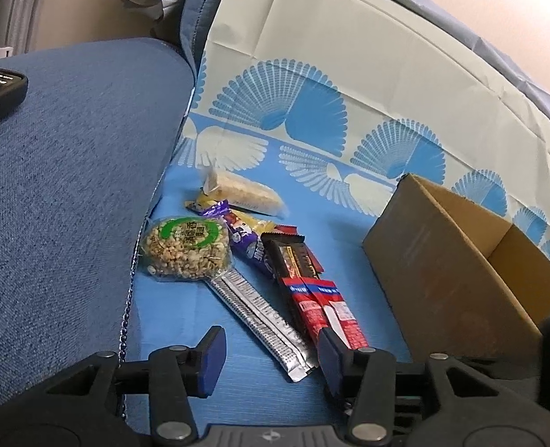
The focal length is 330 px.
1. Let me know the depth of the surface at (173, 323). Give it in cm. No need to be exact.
25
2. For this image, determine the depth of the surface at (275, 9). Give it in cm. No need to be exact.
54
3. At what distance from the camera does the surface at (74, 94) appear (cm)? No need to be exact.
16
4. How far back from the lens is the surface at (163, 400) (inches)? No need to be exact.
3
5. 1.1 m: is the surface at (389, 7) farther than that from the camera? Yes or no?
no
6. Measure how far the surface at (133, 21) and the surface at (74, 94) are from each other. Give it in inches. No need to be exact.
26
